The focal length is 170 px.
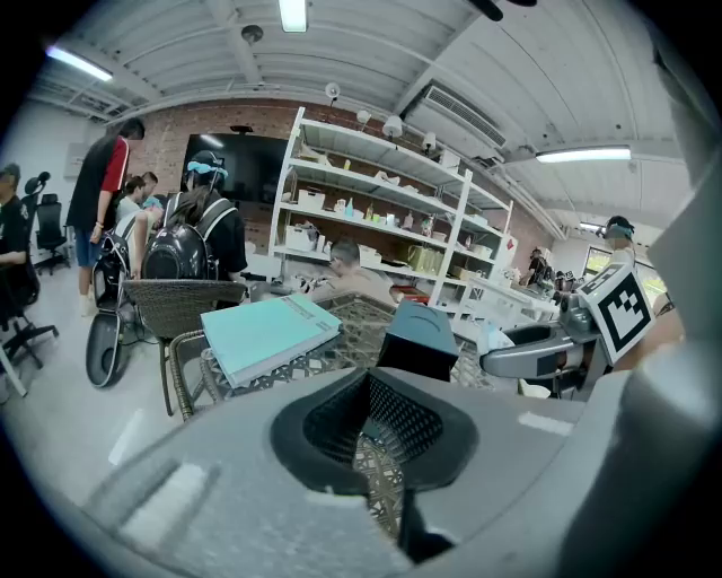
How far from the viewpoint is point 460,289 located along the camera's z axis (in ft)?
8.908

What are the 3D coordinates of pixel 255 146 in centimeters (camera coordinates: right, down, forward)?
(-106.8, -137.4, 123.7)

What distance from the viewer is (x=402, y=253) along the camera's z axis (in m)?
2.320

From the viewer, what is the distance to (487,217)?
2592 mm

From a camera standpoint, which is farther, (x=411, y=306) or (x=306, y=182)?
(x=306, y=182)

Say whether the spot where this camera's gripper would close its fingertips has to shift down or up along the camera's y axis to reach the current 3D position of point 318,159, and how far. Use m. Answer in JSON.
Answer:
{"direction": "up", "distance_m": 1.245}

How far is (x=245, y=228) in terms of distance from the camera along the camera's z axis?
187.2 cm

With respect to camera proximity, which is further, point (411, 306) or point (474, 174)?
point (474, 174)

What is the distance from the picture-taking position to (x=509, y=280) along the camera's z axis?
1176mm

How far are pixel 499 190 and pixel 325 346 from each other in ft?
12.875

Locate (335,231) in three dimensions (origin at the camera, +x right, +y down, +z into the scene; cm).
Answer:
(-36.2, -68.4, 211.6)

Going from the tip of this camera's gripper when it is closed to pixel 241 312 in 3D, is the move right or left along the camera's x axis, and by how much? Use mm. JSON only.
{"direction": "left", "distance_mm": 258}

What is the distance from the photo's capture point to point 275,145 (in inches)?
51.01

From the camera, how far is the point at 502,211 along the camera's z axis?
2614 mm

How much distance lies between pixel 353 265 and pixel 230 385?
81.0cm

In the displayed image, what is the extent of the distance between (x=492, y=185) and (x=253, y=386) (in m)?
3.912

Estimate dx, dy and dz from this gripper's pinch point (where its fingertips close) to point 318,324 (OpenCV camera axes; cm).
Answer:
(-10.4, 3.0, 24.3)

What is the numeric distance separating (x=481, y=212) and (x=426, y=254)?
68.45 inches

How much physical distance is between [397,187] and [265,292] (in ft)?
5.489

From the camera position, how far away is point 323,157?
138.2 cm

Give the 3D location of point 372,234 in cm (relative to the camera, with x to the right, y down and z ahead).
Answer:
(11.9, -68.7, 223.5)

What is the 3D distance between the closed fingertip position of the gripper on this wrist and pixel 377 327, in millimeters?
394

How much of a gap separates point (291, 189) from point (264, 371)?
2134mm

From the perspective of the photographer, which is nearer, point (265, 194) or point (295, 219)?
point (265, 194)

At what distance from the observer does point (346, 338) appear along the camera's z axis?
0.412m

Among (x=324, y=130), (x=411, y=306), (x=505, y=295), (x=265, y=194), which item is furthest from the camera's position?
(x=265, y=194)

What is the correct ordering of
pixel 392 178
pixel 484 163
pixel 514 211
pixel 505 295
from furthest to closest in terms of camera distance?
1. pixel 514 211
2. pixel 484 163
3. pixel 392 178
4. pixel 505 295
